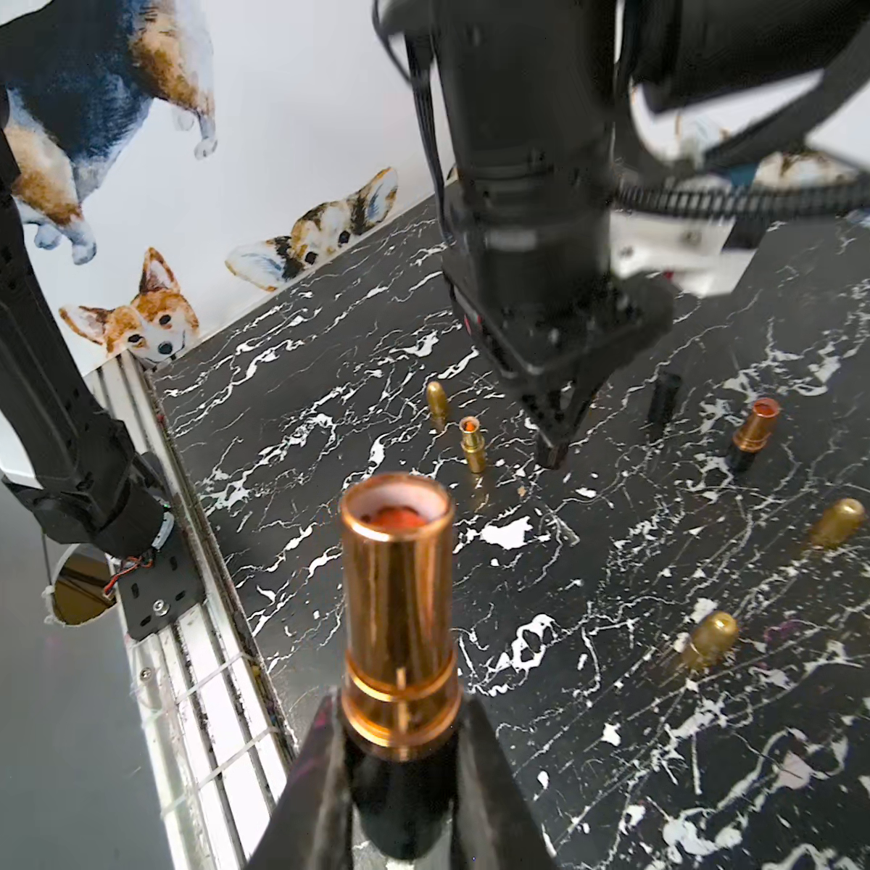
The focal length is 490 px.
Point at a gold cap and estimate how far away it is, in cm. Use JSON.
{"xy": [842, 518], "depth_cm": 32.6}
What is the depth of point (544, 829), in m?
0.299
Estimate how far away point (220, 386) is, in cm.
60.5
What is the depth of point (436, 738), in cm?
7.3
